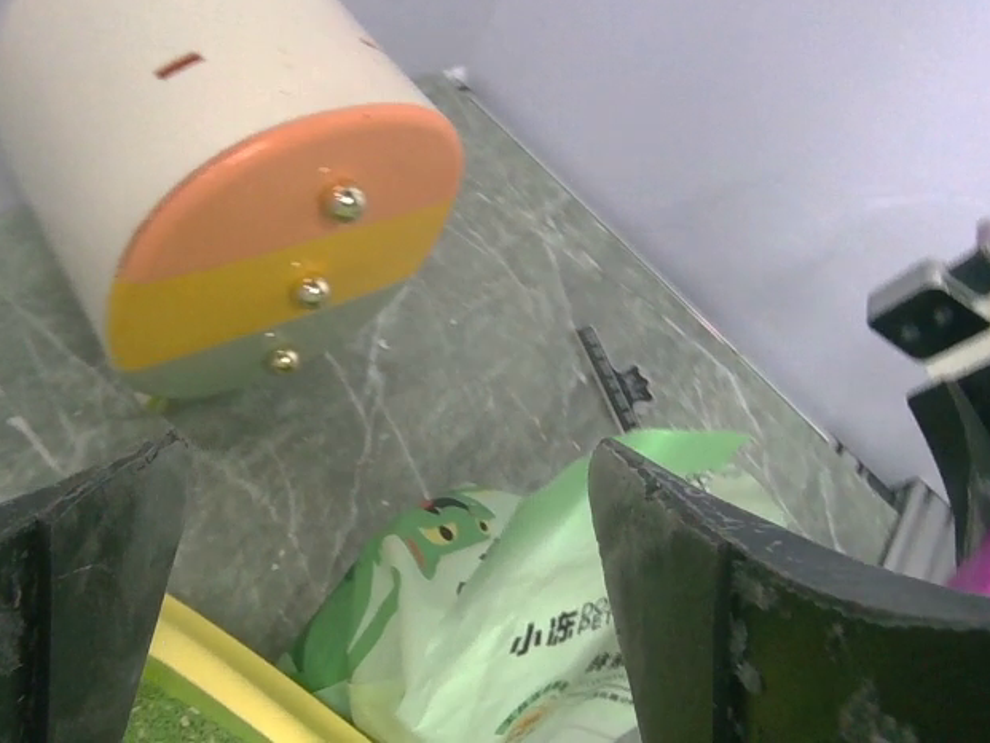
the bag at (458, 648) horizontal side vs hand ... right
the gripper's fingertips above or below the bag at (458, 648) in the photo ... above
